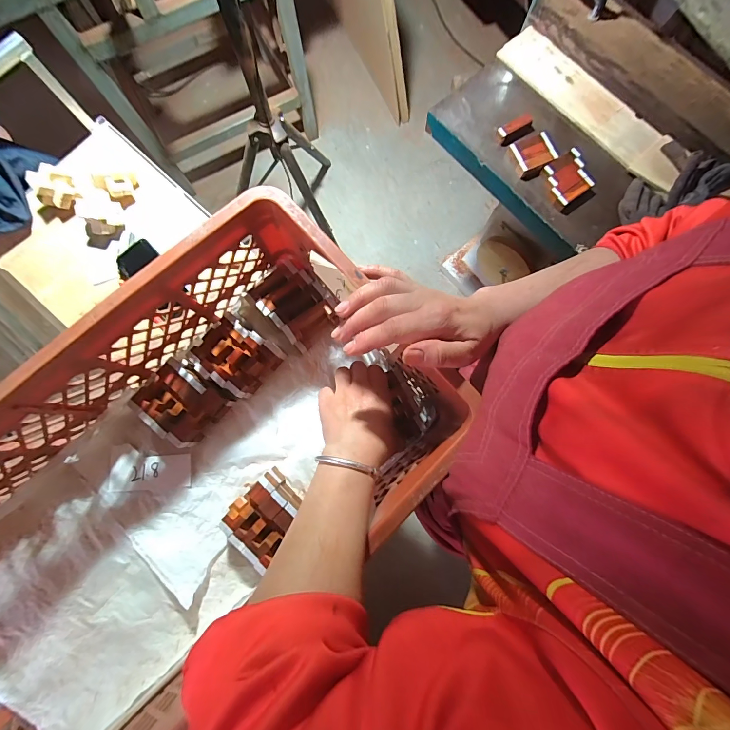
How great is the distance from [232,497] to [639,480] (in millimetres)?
443

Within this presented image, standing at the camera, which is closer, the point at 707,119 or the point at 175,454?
the point at 175,454

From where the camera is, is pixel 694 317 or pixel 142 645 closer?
pixel 694 317

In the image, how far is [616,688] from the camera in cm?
12.9

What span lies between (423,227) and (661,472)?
1570 mm

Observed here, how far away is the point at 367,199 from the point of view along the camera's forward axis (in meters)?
1.596

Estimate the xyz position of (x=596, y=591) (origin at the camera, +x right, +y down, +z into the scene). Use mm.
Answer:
(102, 100, 156)

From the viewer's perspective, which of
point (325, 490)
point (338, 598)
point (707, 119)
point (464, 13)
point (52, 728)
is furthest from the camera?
point (464, 13)

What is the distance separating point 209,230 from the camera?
344mm

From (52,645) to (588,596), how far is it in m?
0.608

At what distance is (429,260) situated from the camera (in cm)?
154.4

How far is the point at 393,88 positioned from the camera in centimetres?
151.1

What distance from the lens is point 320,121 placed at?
5.411 feet

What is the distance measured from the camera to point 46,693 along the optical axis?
0.432 meters

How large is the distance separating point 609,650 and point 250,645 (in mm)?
184

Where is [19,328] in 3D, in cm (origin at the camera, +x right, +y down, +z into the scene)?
(-61.0, -6.4, 62.5)

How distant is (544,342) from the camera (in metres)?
0.270

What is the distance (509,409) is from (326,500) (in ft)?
0.563

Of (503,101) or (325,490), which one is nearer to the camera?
(325,490)

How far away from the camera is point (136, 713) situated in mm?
393

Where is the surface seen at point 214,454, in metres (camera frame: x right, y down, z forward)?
(-0.198, 0.118, 0.467)

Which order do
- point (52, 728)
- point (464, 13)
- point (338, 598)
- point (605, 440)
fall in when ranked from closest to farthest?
point (605, 440)
point (338, 598)
point (52, 728)
point (464, 13)

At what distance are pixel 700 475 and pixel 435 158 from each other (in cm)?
178.5
